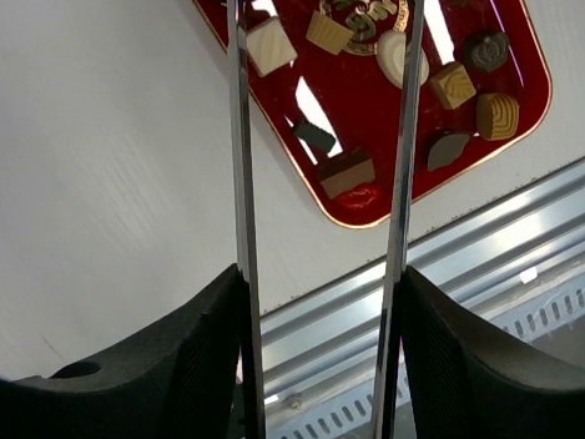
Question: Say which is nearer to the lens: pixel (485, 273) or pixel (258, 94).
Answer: pixel (258, 94)

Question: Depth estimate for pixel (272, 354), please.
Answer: 36.6 centimeters

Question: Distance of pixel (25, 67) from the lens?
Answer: 28.5 centimeters

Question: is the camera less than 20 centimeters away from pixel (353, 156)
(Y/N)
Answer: N

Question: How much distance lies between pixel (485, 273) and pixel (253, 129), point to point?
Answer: 20.3 centimeters

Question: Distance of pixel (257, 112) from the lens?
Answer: 30.4 centimeters

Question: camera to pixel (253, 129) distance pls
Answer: 30.8 centimeters

